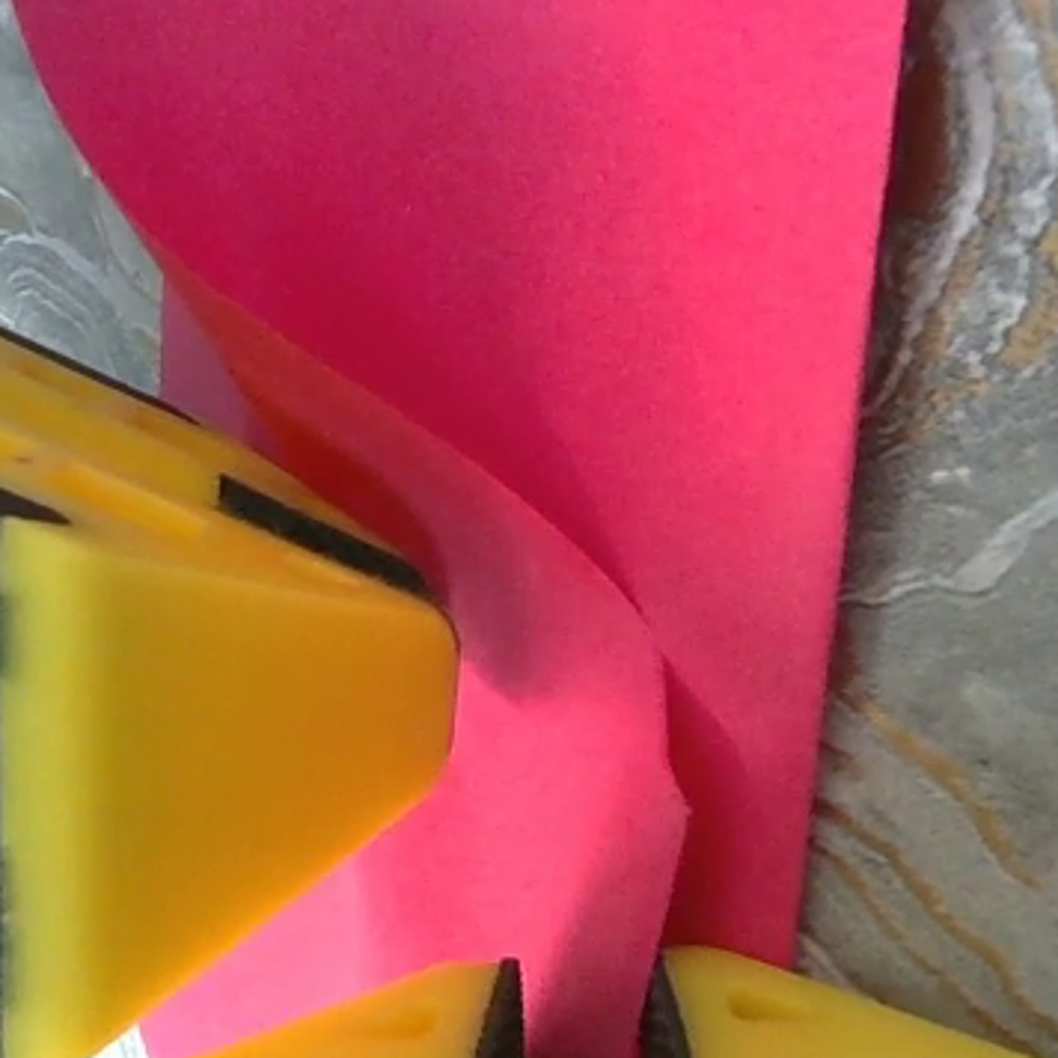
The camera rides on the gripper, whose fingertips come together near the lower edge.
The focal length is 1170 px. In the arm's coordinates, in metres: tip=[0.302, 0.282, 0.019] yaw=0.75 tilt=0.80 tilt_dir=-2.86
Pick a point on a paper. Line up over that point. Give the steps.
Paper: at (598, 245)
Where the gripper would land: (590, 1005)
Error right in the image ≈ 0.003 m
Error up in the image ≈ 0.060 m
Image right, in the arm's axes = (cos(yaw), sin(yaw)) = (cos(0.75), sin(0.75)) = (0.732, 0.682)
Image up, in the arm's axes = (-sin(yaw), cos(yaw)) = (-0.682, 0.732)
Move = error right × image right + error up × image up = 0.003 × (0.732, 0.682) + 0.060 × (-0.682, 0.732) = (-0.039, 0.046) m
Goal = tip + move = (0.302, 0.282) + (-0.039, 0.046) = (0.263, 0.328) m
Length of the move = √((-0.039)² + 0.046²) = 0.060 m
Already lined up (within 0.02 m)? 0.060 ≥ 0.02, so no
